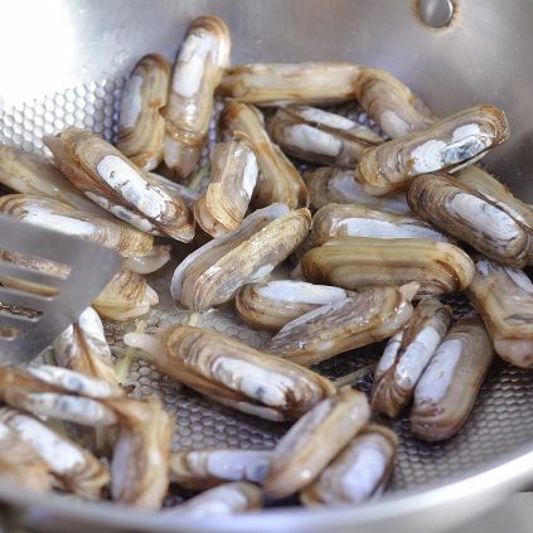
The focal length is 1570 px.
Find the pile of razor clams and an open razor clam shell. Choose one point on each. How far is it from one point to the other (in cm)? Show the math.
Pile of razor clams: pixel (241, 233), depth ≈ 55.1 cm
Open razor clam shell: pixel (234, 373), depth ≈ 50.5 cm
Gap across the image ≈ 4.6 cm
Depth gap = 55.1 - 50.5 = 4.6 cm
Total distance = √(gap across the image² + depth gap²) = √(4.6² + 4.6²) = 6.5 cm
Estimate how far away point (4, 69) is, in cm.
59.5
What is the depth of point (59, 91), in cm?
60.6
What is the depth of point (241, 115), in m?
0.591
